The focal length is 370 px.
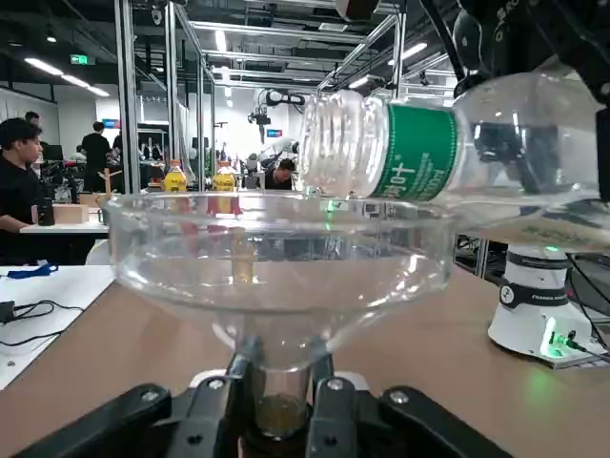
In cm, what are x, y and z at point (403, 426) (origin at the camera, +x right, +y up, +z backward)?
(2.5, -4.9, -9.4)

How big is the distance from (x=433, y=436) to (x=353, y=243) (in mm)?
50

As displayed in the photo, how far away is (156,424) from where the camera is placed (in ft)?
0.325

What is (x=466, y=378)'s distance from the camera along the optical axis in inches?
26.76

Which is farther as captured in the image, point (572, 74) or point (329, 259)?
point (572, 74)

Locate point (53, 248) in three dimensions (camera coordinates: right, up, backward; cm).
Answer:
(-138.4, -7.8, -200.7)

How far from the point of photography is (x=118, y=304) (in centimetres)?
95.8

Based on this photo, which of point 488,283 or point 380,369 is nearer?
point 380,369

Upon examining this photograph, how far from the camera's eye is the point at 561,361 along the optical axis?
2.353 feet

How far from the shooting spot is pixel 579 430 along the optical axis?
55.4 cm

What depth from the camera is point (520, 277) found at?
75.1 centimetres

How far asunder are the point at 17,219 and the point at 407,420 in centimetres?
240.0

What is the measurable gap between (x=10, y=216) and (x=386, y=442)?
2.416m

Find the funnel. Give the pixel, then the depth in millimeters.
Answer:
[191,268], 100 millimeters

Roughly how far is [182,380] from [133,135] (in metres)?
0.891

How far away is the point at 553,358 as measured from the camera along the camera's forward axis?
72.2 centimetres

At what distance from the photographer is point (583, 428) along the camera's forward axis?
1.833 ft

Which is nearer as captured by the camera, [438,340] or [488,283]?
[438,340]
